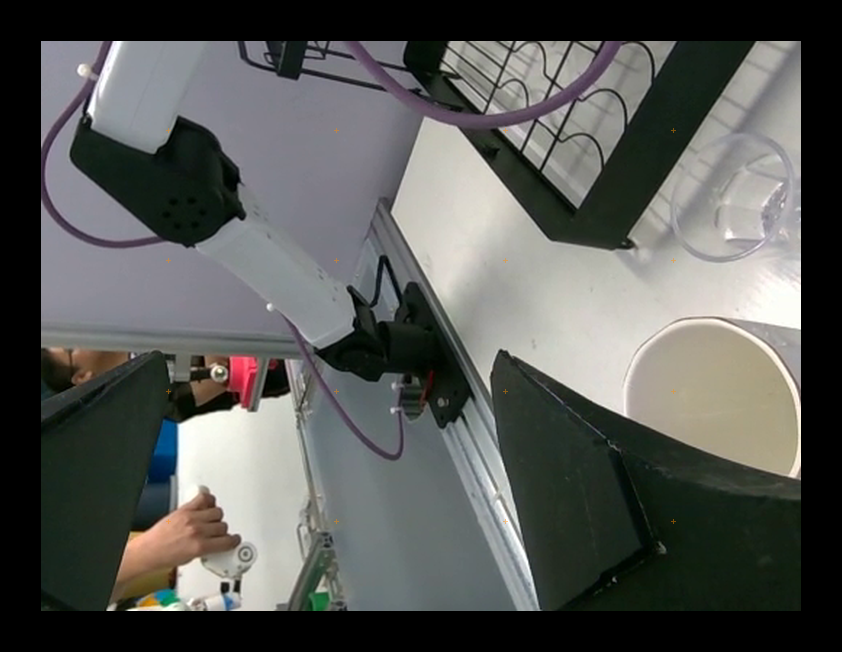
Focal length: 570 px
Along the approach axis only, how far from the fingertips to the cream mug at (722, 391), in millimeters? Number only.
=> 57
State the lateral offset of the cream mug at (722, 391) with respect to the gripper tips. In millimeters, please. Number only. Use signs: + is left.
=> -183
